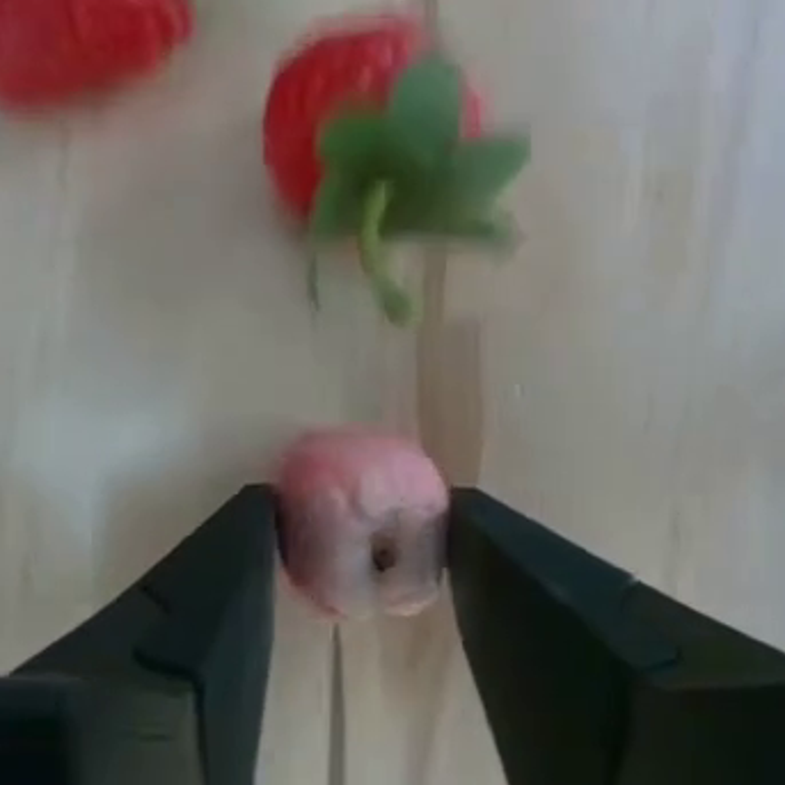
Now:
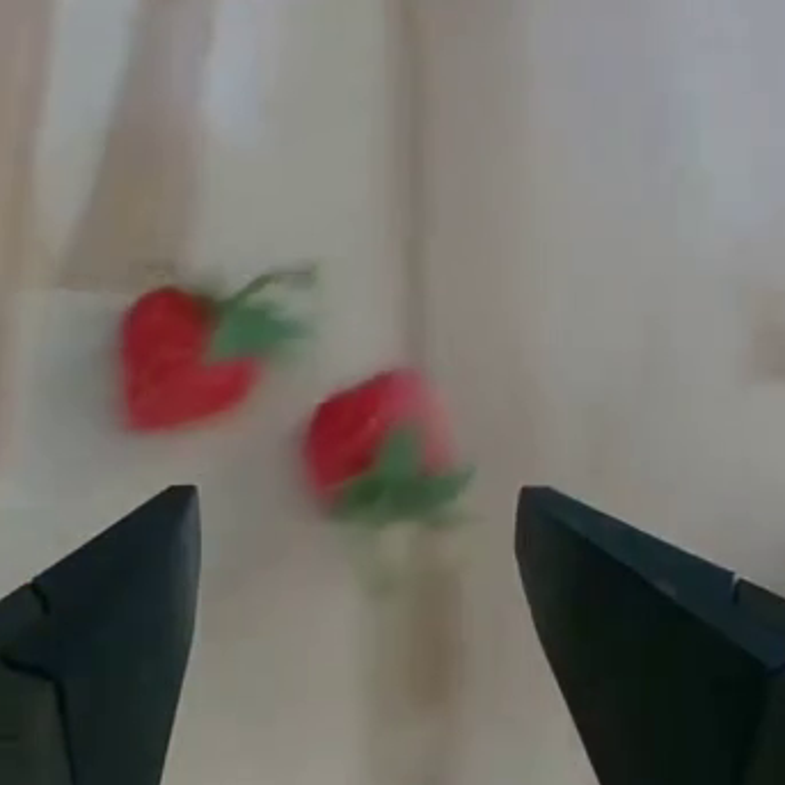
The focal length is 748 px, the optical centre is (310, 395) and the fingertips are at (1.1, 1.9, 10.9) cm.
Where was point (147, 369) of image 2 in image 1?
[10, 2]
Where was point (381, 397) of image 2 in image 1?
[386, 35]
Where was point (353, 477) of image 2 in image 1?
[343, 144]
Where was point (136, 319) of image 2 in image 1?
out of view
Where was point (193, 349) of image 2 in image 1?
out of view
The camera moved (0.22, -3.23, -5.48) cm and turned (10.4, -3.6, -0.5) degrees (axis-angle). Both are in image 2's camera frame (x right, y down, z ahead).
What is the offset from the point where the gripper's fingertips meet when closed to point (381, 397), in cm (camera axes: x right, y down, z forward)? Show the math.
Match in image 1: (386, 35)
Lens distortion: small
Corrected for the turn = (386, 35) rotated by (-10.4, 3.6, 0.5) degrees = (430, 189)
Shift in y = 189 - 397 = -208 px
Pixels from centre = 189 - 395 = -206 px
Depth = (focal length × move down - pixels from centre × move ahead) / shift = (748 × (-3.23) - (-206) × (-5.48)) / (-208) = (-2416.04 - 1128.88) / (-208) = -3544.92 / (-208) = 17.0 cm
Right of the camera = (x - centre x) × depth / focal length = (381 - 310) × 17.0 / 748 = 1.6 cm
Down from the camera = (y - centre y) × depth / focal length = (397 - 395) × 17.0 / 748 = 0.0 cm
Offset = (right, down, depth) - fingertips = (1.6, 0.0, 17.0) - (1.1, 1.9, 10.9) = (0.5, -1.9, 6.1) cm
Between the fingers? no
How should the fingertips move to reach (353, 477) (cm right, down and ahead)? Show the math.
Match in image 1: (343, 144)
Lens distortion: small
Corrected for the turn = (343, 144) rotated by (-10.4, 3.6, 0.5) degrees = (390, 288)
Shift in y = 288 - 477 = -189 px
Pixels from centre = 288 - 395 = -107 px
Depth = (focal length × move down - pixels from centre × move ahead) / shift = (748 × (-3.23) - (-107) × (-5.48)) / (-189) = (-2416.04 - 586.36) / (-189) = -3002.4 / (-189) = 15.9 cm
Right of the camera = (x - centre x) × depth / focal length = (353 - 310) × 15.9 / 748 = 0.9 cm
Down from the camera = (y - centre y) × depth / focal length = (477 - 395) × 15.9 / 748 = 1.7 cm
Offset = (right, down, depth) - fingertips = (0.9, 1.7, 15.9) - (1.1, 1.9, 10.9) = (-0.2, -0.2, 5.0) cm
Between the fingers? no
